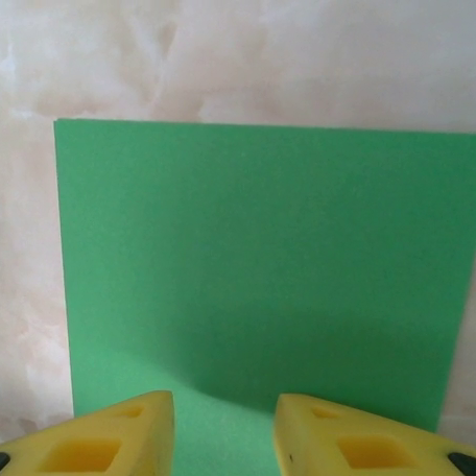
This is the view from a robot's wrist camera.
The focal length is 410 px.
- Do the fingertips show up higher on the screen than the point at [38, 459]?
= yes
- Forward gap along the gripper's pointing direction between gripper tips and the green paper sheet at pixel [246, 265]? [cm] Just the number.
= 0.9
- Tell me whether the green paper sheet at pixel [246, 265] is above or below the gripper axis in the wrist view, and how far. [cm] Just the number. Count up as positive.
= 3.2
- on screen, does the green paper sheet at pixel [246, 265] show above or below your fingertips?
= above
